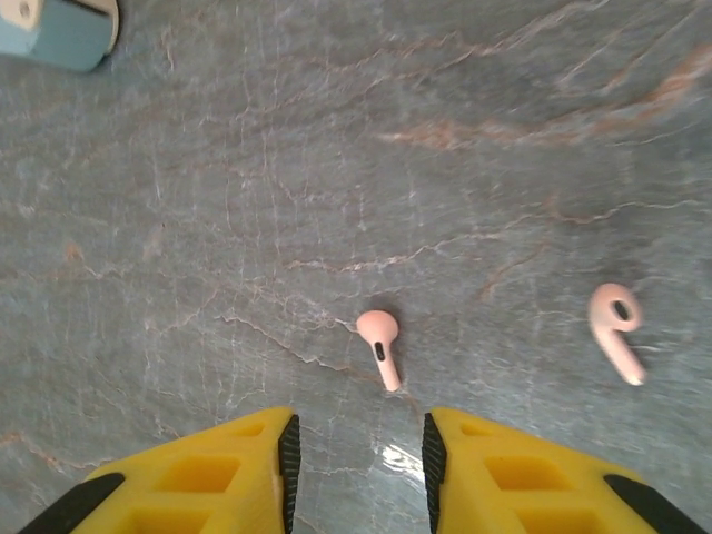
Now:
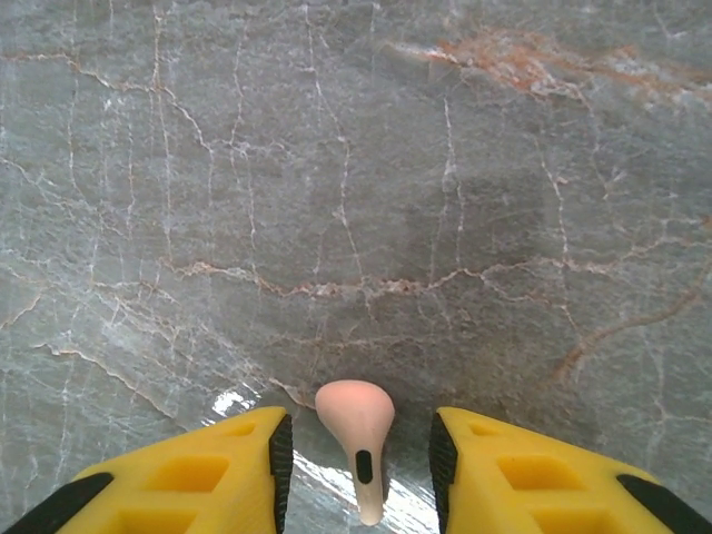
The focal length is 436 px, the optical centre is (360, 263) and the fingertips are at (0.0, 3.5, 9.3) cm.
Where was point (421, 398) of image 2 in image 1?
[413, 320]
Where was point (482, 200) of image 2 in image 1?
[430, 208]
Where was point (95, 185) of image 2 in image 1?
[240, 227]
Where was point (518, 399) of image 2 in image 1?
[463, 313]
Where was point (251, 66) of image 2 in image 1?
[311, 155]
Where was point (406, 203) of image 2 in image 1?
[393, 215]
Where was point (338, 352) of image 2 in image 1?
[368, 299]
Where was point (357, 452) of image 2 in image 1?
[375, 343]
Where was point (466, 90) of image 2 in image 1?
[415, 153]
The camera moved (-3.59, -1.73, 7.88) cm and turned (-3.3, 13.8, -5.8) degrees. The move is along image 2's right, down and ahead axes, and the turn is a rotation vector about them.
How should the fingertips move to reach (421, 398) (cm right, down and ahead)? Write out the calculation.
Match in image 1: (413, 320)
Lens distortion: small
Without the rotation = (413, 320) rotated by (3.3, -13.8, 5.8) degrees = (303, 294)
Shift in x = 303 - 421 = -118 px
Pixels from centre = 303 - 360 = -57 px
Depth = (focal length × move right - pixels from centre × move ahead) / shift = (436 × (-3.59) - (-57) × 7.88) / (-118) = (-1565.24 - (-449.16)) / (-118) = -1116.08 / (-118) = 9.5 cm
Right of the camera = (x - centre x) × depth / focal length = (421 - 360) × 9.5 / 436 = 1.3 cm
Down from the camera = (y - centre y) × depth / focal length = (398 - 263) × 9.5 / 436 = 2.9 cm
From the fingertips = (right, down, depth) - fingertips = (1.3, 2.9, 9.5) - (0.0, 3.5, 9.3) = (1.3, -0.6, 0.2) cm
Between the fingers? yes
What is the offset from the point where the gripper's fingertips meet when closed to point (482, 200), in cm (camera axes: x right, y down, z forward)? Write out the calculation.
Match in image 1: (430, 208)
Lens distortion: small
Without the rotation = (430, 208) rotated by (3.3, -13.8, 5.8) degrees = (331, 185)
Shift in x = 331 - 482 = -151 px
Pixels from centre = 331 - 360 = -29 px
Depth = (focal length × move right - pixels from centre × move ahead) / shift = (436 × (-3.59) - (-29) × 7.88) / (-151) = (-1565.24 - (-228.52)) / (-151) = -1336.72 / (-151) = 8.9 cm
Right of the camera = (x - centre x) × depth / focal length = (482 - 360) × 8.9 / 436 = 2.5 cm
Down from the camera = (y - centre y) × depth / focal length = (200 - 263) × 8.9 / 436 = -1.3 cm
From the fingertips = (right, down, depth) - fingertips = (2.5, -1.3, 8.9) - (0.0, 3.5, 9.3) = (2.5, -4.8, -0.4) cm
Between the fingers? no
